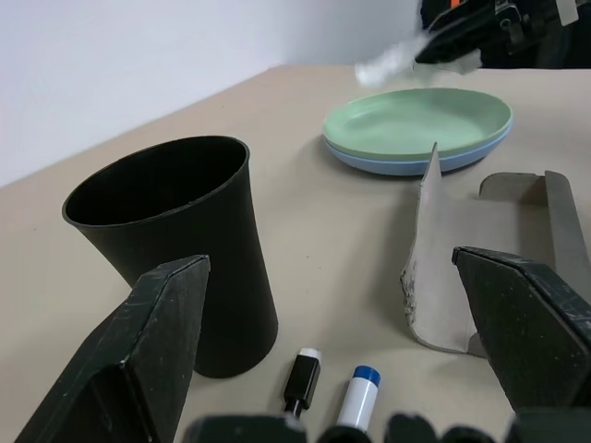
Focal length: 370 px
Question: Compute the depth of the spot at <336, 205> in camera coordinates. (in centimeters)
Answer: Maybe 32.9 cm.

Question: Let me know the depth of the spot at <295, 208>. (in centimeters)
Answer: 33.7 cm.

Question: How far into the scene is the spot at <140, 253>, counting from the camera? (in centimeters)
Answer: I'd estimate 14.2 cm.

Question: Where along the depth axis is the spot at <161, 223>, counting from the camera? (in centimeters)
Answer: It's roughly 13.5 cm from the lens.

